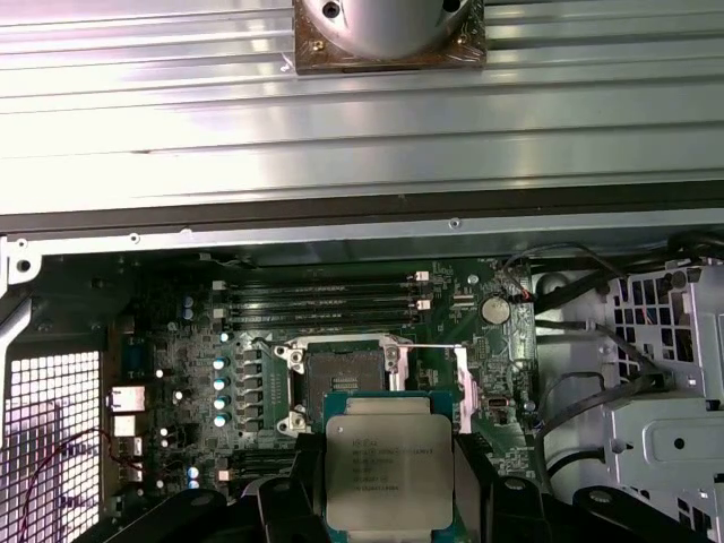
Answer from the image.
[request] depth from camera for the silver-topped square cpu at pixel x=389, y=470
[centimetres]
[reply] I'd estimate 15.0 cm.
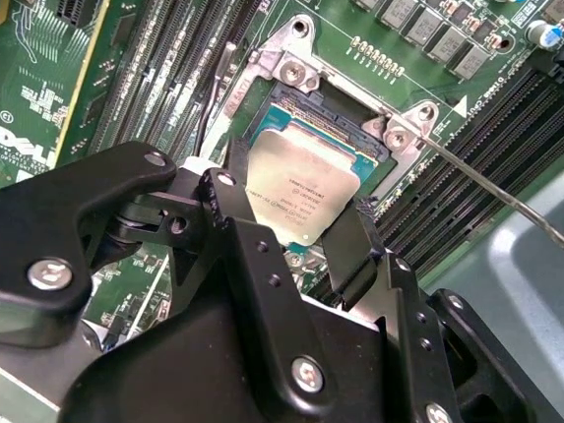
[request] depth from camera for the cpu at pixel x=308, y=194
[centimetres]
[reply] I'd estimate 14.7 cm.
